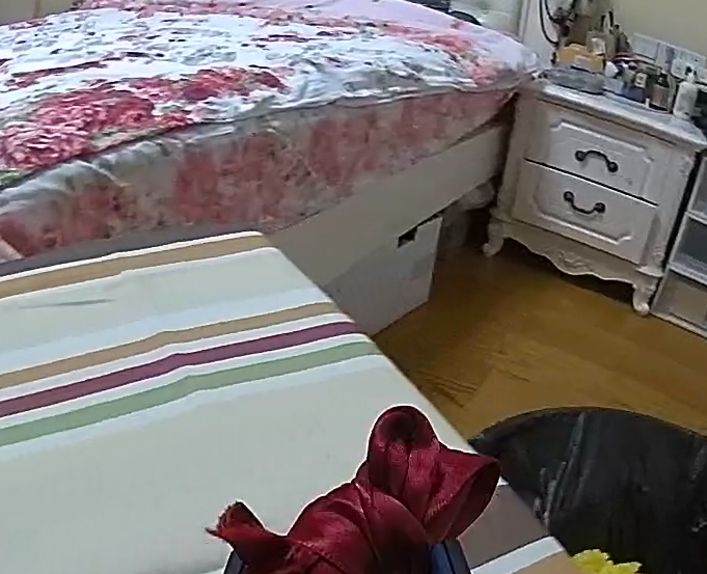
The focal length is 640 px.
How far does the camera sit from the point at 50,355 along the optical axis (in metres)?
0.285

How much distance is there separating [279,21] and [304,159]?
3.029 ft

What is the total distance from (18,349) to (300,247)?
2.498 ft

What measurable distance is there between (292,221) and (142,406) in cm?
73.6

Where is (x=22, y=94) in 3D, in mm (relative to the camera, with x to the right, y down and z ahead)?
(-430, -274, 741)

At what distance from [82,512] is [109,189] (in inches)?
19.50

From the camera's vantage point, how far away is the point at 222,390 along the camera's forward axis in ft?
0.891

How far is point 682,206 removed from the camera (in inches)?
63.38

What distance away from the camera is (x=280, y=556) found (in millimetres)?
94

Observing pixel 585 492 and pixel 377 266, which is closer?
pixel 585 492

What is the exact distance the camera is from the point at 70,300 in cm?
32.9

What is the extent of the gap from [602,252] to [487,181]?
0.384 metres

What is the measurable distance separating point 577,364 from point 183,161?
1.092 meters

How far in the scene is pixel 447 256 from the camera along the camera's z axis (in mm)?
1808

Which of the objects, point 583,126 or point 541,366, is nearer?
point 541,366

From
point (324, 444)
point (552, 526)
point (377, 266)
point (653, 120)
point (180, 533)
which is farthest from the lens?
point (653, 120)

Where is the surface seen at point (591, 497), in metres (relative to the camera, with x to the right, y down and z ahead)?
(0.157, 0.132, 0.379)

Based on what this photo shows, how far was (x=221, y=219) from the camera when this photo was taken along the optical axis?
2.709 feet

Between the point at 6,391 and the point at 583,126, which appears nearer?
the point at 6,391

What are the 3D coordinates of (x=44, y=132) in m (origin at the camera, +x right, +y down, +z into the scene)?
(-0.319, -0.175, 0.603)

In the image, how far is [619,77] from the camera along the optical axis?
177.4 cm

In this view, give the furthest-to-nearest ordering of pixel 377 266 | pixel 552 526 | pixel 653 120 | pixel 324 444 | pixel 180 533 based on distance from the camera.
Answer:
pixel 653 120 > pixel 377 266 > pixel 552 526 > pixel 324 444 > pixel 180 533

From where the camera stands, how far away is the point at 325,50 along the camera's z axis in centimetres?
123.3
